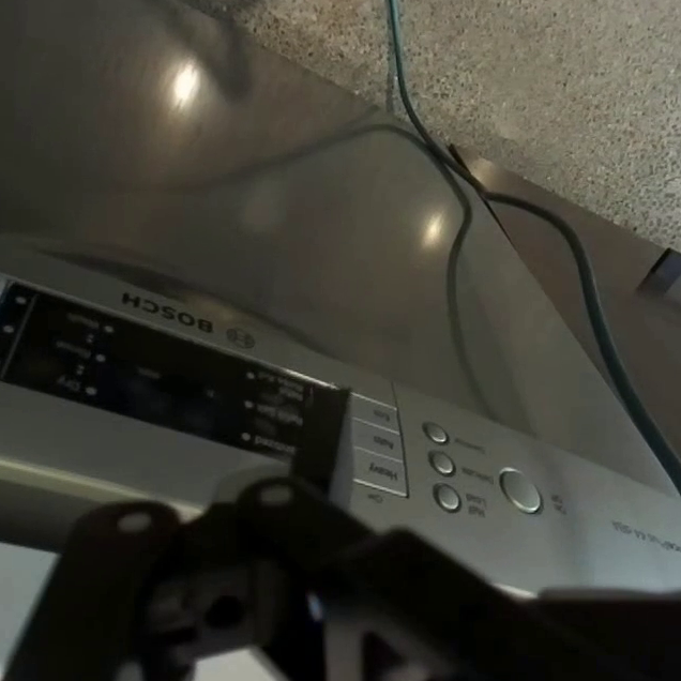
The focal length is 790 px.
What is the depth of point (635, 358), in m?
0.65
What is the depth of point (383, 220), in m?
0.60
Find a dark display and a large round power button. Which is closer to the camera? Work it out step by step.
Dark display: pixel (141, 372), depth ≈ 26.4 cm
Large round power button: pixel (520, 489), depth ≈ 33.2 cm
Comparison: 26.4 < 33.2
Answer: dark display
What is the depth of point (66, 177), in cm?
38.7
